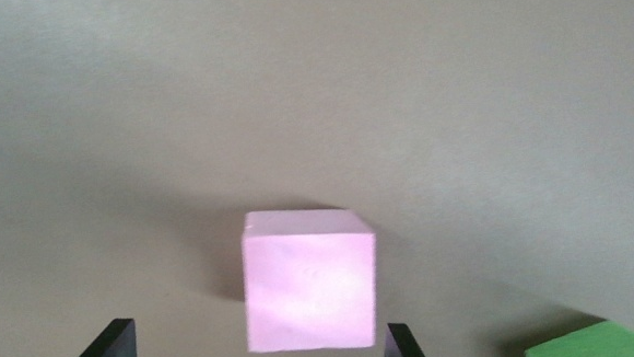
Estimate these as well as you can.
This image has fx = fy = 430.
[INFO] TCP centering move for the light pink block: 2.0 cm to the right and 1.2 cm up.
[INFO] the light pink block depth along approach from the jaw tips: 4.0 cm.
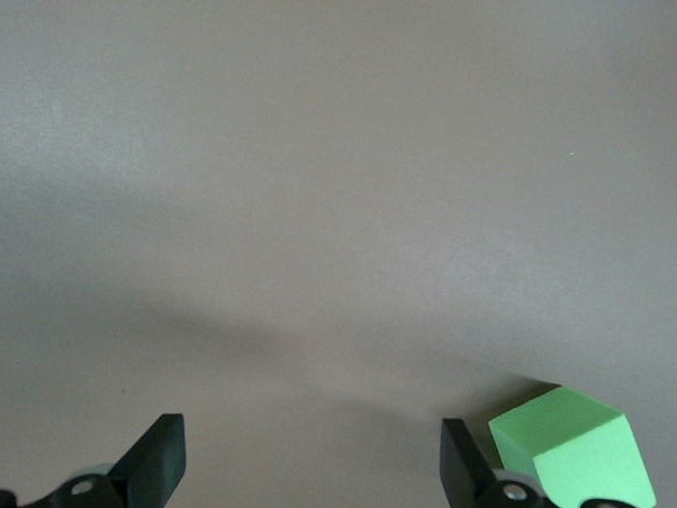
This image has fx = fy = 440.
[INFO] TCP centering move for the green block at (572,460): 14.0 cm to the right and 4.8 cm down.
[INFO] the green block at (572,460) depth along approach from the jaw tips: 7.4 cm.
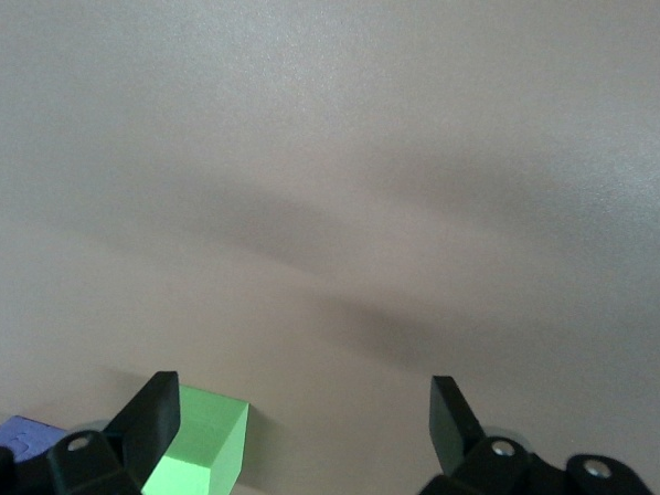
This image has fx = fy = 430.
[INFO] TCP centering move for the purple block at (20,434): 22.7 cm to the left and 10.3 cm down.
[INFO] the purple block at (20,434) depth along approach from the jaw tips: 14.9 cm.
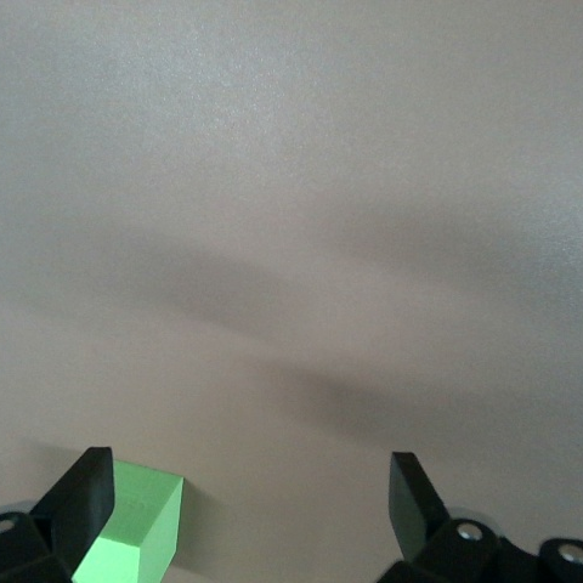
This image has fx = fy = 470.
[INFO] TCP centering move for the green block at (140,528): 6.6 cm to the left and 7.0 cm down.
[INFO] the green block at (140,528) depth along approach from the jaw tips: 8.1 cm.
